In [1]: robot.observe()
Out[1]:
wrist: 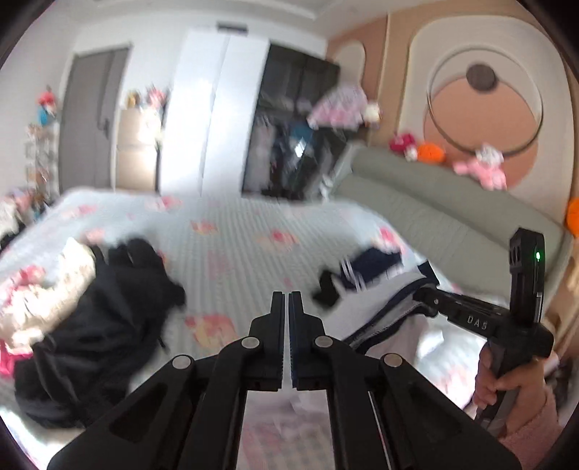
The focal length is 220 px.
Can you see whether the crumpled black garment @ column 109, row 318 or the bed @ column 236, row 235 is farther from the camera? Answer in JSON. {"estimate": "bed"}
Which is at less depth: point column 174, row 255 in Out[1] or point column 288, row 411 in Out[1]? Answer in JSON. {"estimate": "point column 288, row 411 in Out[1]"}
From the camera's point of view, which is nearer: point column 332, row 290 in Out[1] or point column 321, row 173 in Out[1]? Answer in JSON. {"estimate": "point column 332, row 290 in Out[1]"}
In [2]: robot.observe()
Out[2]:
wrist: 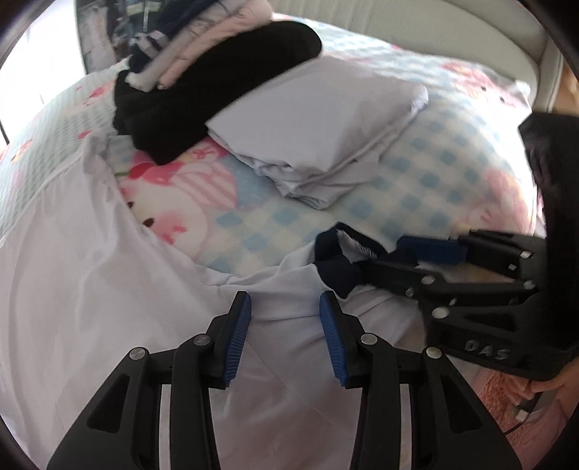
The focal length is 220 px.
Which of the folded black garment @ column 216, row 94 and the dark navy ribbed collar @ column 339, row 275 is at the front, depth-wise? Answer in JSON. {"estimate": "dark navy ribbed collar"}
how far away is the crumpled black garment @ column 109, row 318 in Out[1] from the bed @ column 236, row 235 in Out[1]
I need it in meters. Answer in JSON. {"estimate_m": 0.668}
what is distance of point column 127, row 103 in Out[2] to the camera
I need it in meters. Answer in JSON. {"estimate_m": 0.196}
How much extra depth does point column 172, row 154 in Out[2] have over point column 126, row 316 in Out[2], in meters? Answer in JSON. {"estimate_m": 0.101}
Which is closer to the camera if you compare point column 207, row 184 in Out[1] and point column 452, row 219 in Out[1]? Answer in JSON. {"estimate": "point column 452, row 219 in Out[1]"}
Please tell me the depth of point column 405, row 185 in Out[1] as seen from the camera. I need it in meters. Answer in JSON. {"estimate_m": 1.099}
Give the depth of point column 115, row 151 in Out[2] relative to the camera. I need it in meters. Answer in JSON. {"estimate_m": 0.216}
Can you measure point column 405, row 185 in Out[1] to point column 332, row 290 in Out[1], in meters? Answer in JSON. {"estimate_m": 0.829}
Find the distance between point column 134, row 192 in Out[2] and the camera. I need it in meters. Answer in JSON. {"estimate_m": 0.180}
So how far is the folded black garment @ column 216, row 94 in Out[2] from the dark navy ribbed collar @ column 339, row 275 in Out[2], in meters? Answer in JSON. {"estimate_m": 0.217}
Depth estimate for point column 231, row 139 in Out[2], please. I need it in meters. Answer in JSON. {"estimate_m": 0.181}
